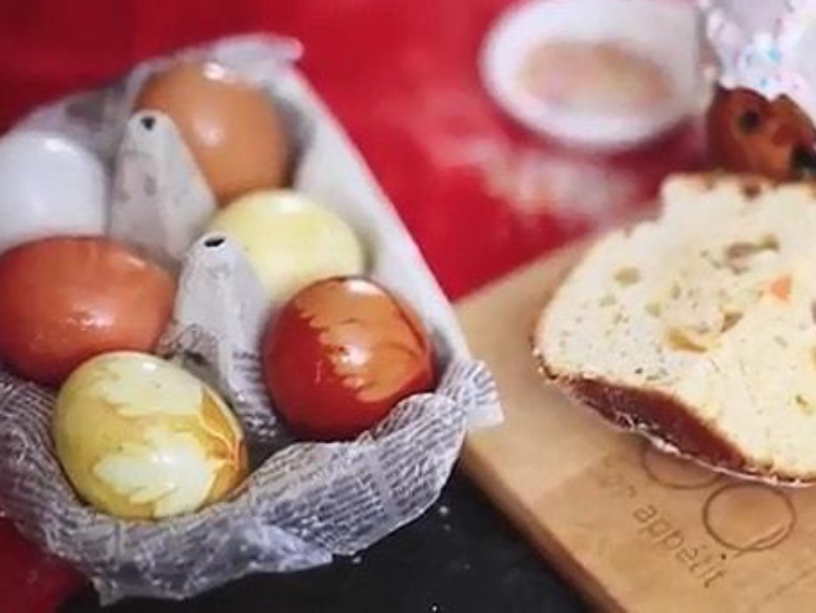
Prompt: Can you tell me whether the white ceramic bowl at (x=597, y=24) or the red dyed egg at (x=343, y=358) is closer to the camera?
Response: The red dyed egg.

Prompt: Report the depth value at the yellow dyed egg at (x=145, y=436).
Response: 0.768m.

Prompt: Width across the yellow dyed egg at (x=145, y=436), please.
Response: 0.041m.

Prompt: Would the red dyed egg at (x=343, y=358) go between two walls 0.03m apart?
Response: No.

